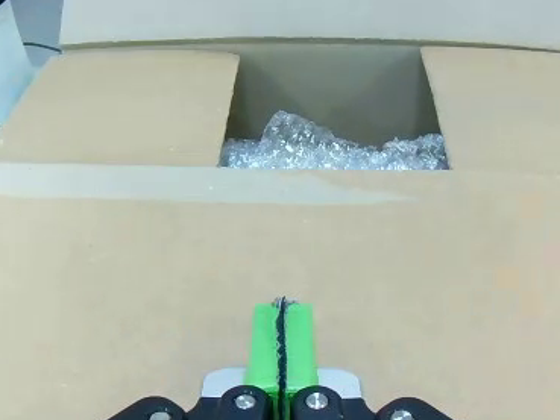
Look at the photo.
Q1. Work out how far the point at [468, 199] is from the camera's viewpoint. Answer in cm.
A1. The depth is 20.6 cm.

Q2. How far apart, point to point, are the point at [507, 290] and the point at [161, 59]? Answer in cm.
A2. My estimate is 23.2 cm.

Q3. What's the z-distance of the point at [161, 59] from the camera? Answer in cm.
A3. It's about 31.2 cm away.

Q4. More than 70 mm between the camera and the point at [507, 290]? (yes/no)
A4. Yes

